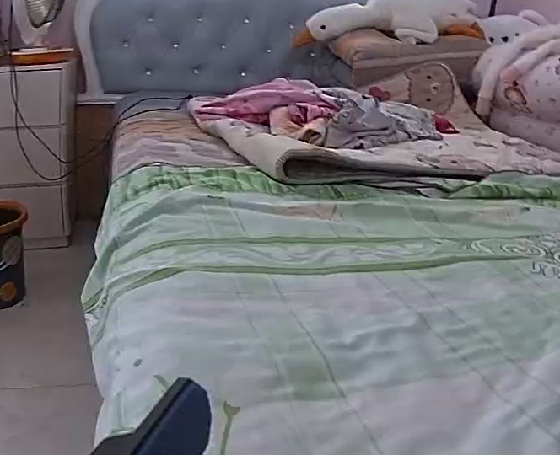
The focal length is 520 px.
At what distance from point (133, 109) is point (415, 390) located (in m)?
1.56

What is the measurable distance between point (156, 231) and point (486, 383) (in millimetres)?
457

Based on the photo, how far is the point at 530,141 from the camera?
5.240ft

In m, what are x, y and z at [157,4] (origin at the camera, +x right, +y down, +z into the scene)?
(-0.544, -0.889, 1.950)

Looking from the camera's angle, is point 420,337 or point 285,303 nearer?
point 420,337

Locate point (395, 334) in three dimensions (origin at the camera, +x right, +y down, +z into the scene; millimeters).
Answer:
(109, 103, 483)

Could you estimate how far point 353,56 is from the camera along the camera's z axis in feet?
5.79

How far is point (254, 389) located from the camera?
0.39m

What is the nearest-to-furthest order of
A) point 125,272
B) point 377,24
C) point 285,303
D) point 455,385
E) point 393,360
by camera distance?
point 455,385, point 393,360, point 285,303, point 125,272, point 377,24

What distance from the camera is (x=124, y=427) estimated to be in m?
0.35

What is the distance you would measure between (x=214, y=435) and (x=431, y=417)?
0.16 meters

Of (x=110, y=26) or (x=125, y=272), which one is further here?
(x=110, y=26)

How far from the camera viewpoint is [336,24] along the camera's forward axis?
1909 millimetres

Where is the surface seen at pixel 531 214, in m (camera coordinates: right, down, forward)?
(0.487, -0.027, 0.926)

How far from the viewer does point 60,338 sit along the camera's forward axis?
1.39 m

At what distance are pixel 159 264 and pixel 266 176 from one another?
0.43 m

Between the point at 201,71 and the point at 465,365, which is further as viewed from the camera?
the point at 201,71

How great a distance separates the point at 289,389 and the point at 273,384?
13 millimetres

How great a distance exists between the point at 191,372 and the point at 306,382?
91mm

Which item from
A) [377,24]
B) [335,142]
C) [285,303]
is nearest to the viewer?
[285,303]

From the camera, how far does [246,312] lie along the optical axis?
0.50m

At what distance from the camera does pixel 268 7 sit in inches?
81.64

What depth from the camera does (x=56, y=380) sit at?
1.22 m
